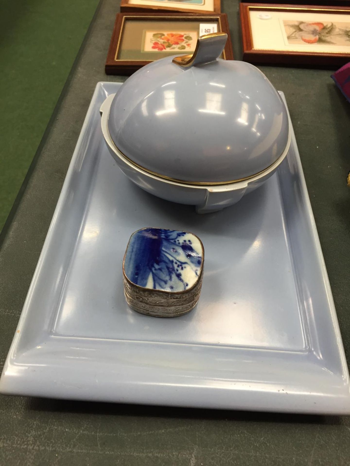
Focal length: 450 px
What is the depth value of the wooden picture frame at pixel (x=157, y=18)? 88.6 cm
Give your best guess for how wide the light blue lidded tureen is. 20.6 cm
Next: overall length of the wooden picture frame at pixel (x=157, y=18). 23.2 cm
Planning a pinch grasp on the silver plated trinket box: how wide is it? 8.6 cm
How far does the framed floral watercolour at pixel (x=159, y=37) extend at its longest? 23.1 cm
